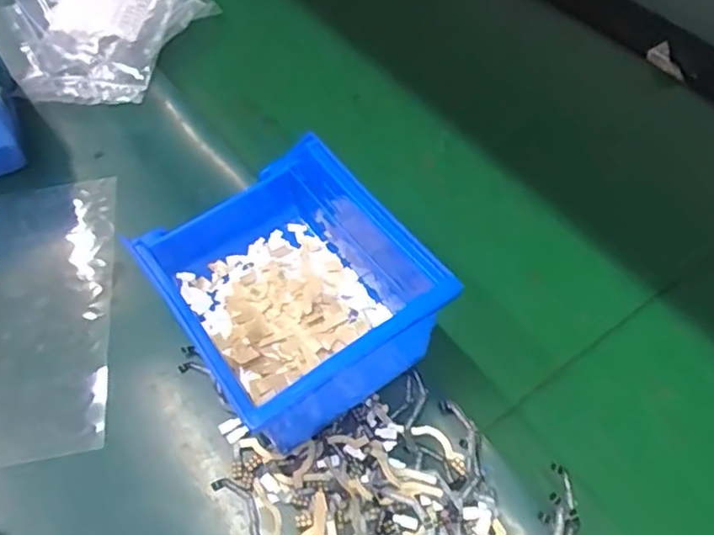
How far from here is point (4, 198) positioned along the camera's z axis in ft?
1.31

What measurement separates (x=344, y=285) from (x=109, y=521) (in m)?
0.16

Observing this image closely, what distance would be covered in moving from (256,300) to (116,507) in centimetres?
12.2

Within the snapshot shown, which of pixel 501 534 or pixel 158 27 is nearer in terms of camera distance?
pixel 501 534

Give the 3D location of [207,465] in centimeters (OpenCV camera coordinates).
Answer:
(-7.2, 9.5, 30.1)

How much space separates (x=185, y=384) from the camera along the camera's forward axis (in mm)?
323

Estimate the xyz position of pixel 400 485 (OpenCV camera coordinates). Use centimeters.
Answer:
(1.9, 9.9, 28.7)

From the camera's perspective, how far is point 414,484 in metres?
0.29

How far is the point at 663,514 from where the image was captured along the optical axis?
0.30 m

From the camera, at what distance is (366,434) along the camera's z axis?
30.2cm

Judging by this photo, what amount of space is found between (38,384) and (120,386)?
4.5 cm

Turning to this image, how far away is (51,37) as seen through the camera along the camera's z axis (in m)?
0.46

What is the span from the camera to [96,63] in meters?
0.44

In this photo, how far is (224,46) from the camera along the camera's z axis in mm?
513

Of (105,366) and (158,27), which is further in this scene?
(158,27)

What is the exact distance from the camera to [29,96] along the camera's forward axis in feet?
1.44

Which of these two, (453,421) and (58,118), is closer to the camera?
(453,421)

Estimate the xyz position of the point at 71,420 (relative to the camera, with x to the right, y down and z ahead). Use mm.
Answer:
(-145, 77, 314)

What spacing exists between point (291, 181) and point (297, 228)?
29mm

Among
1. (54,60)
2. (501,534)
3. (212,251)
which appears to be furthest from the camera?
(54,60)

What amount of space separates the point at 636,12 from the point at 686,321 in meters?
0.25

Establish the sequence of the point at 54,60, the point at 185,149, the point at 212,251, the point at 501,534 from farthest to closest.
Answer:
the point at 54,60
the point at 185,149
the point at 212,251
the point at 501,534

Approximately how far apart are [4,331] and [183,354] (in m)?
0.11
